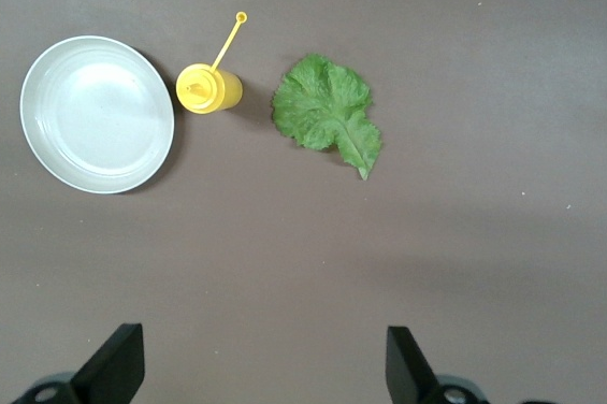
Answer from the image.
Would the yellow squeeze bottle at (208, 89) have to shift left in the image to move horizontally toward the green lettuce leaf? no
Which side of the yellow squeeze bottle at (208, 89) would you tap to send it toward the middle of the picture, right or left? left
